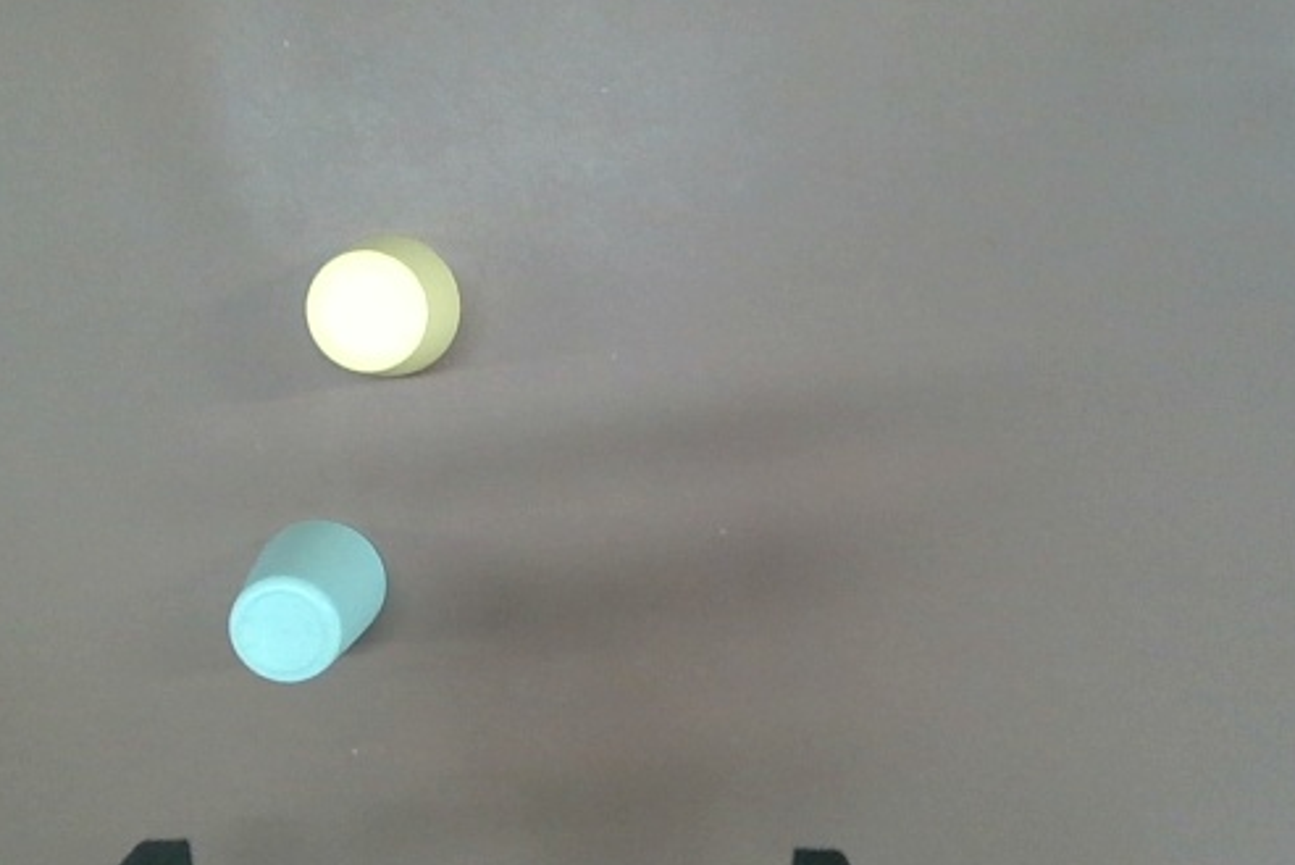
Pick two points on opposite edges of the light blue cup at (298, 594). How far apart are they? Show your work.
Actual span ≈ 6.7 cm
Edge pixels: (261, 557), (349, 645)
Span in pixels = √((349 − 261)² + (645 − 557)²) = 124 px
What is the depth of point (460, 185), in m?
0.54
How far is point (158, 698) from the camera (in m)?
0.60
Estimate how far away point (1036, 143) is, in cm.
53.9
